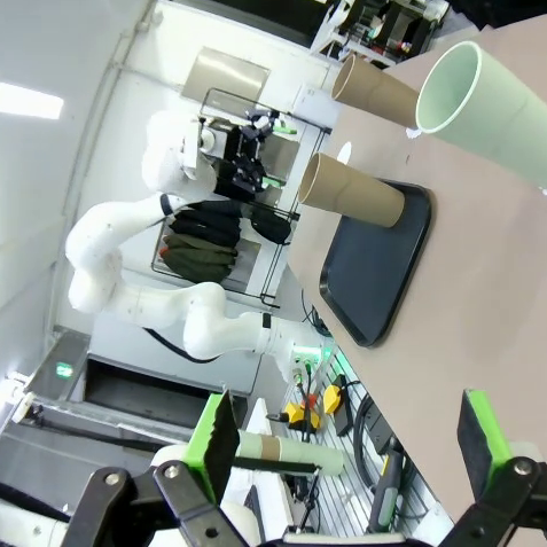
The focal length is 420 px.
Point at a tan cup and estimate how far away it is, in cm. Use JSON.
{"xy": [333, 186], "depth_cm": 60.3}
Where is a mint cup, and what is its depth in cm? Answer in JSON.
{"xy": [474, 104], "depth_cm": 27.3}
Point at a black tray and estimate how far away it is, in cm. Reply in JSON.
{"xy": [372, 259], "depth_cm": 71.5}
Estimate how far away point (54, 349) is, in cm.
394.8
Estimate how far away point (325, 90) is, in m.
4.149
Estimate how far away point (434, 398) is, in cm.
46.6
